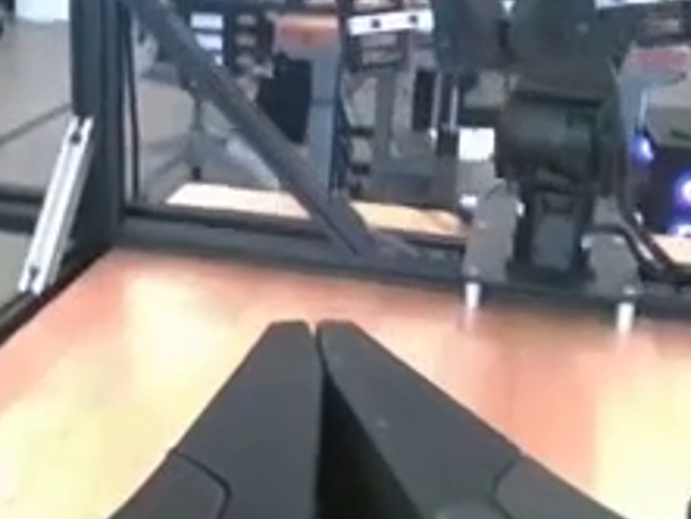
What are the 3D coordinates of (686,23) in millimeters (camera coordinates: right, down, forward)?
(169, -120, 533)

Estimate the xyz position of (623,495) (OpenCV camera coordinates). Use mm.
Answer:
(145, 125, 572)

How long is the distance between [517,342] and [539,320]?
1.75 inches

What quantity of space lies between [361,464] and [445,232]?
829 mm

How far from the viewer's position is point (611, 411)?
0.659 metres

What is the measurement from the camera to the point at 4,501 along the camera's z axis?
52.4cm

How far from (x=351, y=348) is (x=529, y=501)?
0.031 metres

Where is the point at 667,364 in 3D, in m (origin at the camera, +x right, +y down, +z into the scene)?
(0.213, 0.069, 0.724)

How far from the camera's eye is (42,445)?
575mm

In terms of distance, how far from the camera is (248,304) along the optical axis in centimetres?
78.4

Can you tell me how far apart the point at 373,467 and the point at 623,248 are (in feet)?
2.582

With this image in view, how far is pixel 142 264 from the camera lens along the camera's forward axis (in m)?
0.850

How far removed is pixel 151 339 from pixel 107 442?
0.462ft

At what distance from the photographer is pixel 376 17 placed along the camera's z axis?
22.30 inches

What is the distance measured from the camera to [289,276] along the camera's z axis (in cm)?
83.6

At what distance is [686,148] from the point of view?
3.005 metres

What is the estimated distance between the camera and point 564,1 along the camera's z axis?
509 mm
